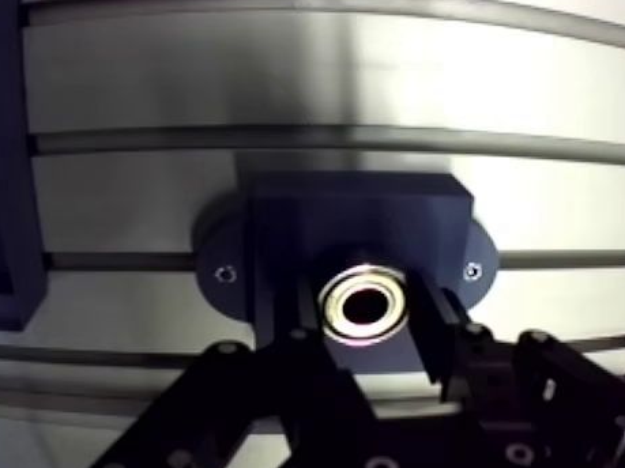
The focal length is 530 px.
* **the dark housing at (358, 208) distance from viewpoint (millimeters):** 171
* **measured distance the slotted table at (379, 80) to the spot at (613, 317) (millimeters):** 170
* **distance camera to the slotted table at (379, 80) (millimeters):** 177
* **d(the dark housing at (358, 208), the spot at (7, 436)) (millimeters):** 209
